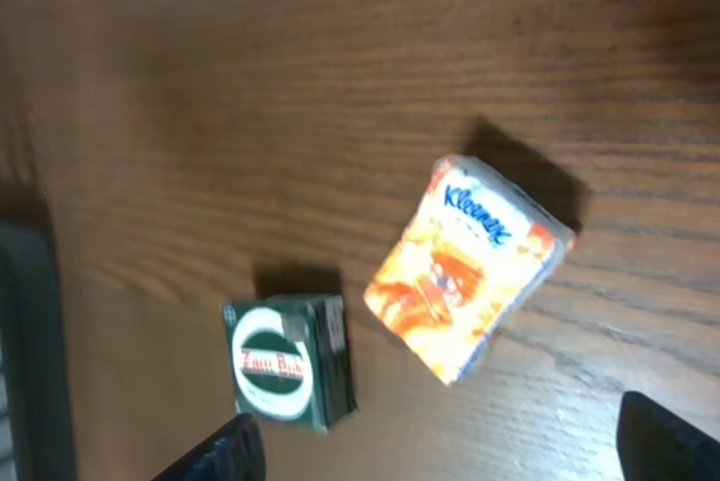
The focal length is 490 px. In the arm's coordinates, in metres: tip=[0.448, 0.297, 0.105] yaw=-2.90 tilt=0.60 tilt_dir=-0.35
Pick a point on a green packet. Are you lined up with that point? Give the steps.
Green packet: pixel (285, 328)
Going straight down, the gripper lands at: (567, 329)
Offset right in the image ~ -0.129 m
Offset up in the image ~ -0.010 m
Image right, in the arm's axes = (cos(yaw), sin(yaw)) = (cos(-2.90), sin(-2.90)) = (-0.971, -0.239)
Image up, in the arm's axes = (-sin(yaw), cos(yaw)) = (0.239, -0.971)
Move = offset right * image right + offset up * image up = -0.129 * (-0.971, -0.239) + (-0.010) * (0.239, -0.971) = (0.123, 0.041) m
Goal = tip + move = (0.448, 0.297) + (0.123, 0.041) = (0.571, 0.338) m
Distance to move = sqrt(0.123**2 + 0.041**2) = 0.130 m
Lined up (within 0.02 m)? 0.130 >= 0.02, so no
